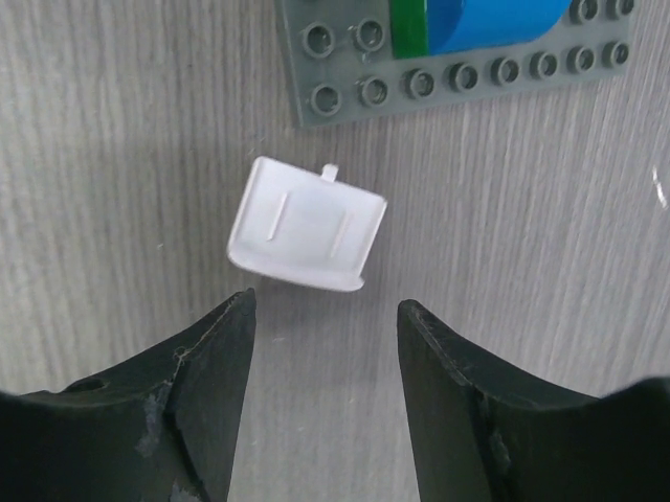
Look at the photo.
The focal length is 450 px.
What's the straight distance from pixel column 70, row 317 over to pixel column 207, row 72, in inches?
Approximately 3.4 in
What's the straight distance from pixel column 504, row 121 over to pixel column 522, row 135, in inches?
Approximately 0.4 in
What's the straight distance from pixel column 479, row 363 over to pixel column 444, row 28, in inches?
Approximately 3.2 in
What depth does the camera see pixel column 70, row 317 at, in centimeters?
Approximately 13.9 cm
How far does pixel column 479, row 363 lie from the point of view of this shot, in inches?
Approximately 3.5 in
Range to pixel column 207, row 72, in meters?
Approximately 0.130 m
